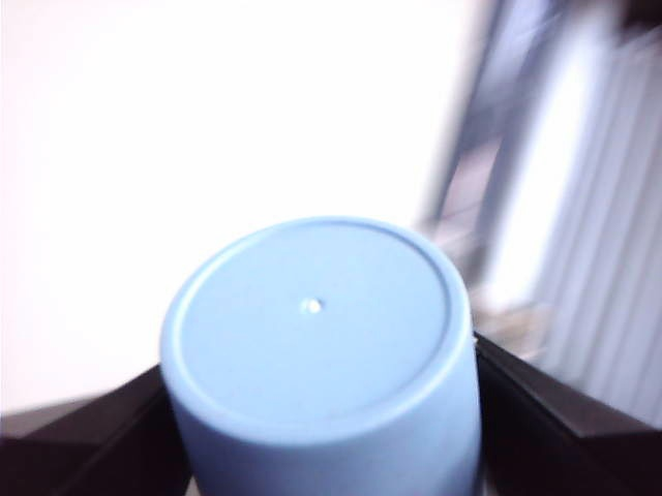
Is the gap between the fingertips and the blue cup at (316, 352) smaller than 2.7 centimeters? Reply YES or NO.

NO

